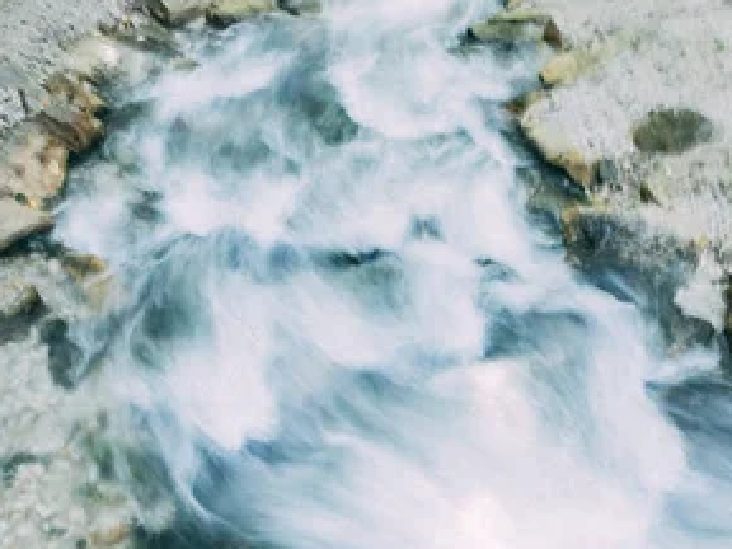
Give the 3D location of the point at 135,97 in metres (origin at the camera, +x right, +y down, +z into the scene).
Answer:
(-1.90, -1.44, 6.50)

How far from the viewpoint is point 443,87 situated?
6.85 m

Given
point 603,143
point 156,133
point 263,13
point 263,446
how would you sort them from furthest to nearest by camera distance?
point 263,13
point 156,133
point 603,143
point 263,446

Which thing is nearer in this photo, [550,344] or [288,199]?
[550,344]

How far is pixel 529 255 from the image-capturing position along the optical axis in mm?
5292

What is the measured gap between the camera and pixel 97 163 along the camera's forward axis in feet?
19.5

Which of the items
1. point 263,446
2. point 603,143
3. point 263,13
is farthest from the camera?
point 263,13

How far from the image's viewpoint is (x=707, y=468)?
13.4 feet

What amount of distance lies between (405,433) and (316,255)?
167 cm

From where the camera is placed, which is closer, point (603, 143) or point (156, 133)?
point (603, 143)

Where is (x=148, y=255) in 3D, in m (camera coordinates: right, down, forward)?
(-1.57, -0.12, 5.53)

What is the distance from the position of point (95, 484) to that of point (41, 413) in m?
0.58

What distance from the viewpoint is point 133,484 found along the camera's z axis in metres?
4.10

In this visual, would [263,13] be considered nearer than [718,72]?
No

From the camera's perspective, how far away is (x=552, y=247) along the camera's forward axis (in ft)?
17.2

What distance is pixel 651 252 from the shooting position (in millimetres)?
4769

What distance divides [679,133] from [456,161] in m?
1.70

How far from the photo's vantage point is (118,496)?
4.01 metres

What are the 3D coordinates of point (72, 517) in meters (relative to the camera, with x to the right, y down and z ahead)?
(-1.53, 1.27, 3.84)

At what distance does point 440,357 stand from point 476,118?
2.36 metres

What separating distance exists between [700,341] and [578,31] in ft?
10.7

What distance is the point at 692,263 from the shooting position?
4.58 meters

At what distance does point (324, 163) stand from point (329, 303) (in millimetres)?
1519
